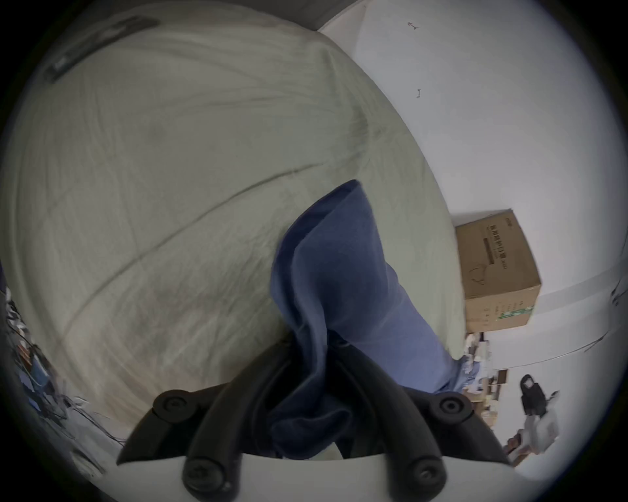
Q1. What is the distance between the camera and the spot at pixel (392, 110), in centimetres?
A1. 61.1 centimetres

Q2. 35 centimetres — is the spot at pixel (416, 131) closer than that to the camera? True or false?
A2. false

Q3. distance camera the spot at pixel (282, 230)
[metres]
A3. 0.124 metres

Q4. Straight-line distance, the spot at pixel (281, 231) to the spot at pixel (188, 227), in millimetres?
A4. 60 millimetres

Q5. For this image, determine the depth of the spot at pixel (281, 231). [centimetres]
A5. 12.3 centimetres

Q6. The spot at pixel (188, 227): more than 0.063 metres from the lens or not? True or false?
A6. true

